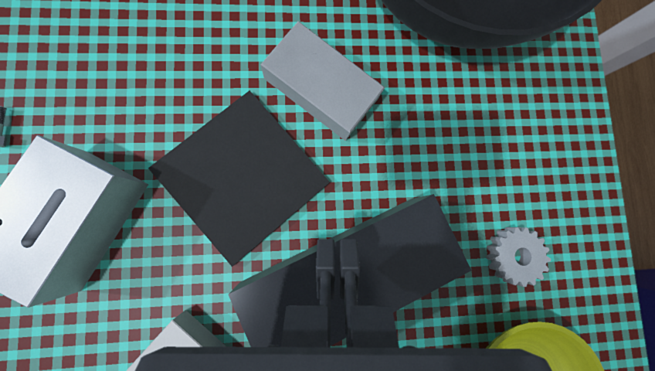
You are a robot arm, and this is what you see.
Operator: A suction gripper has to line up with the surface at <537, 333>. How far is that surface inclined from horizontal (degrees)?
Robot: 50°
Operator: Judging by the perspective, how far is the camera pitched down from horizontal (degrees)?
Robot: 81°
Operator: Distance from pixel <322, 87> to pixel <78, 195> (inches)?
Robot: 5.6 inches
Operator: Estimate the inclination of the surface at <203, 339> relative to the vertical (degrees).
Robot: 0°
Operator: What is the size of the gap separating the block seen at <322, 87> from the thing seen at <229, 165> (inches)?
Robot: 0.5 inches
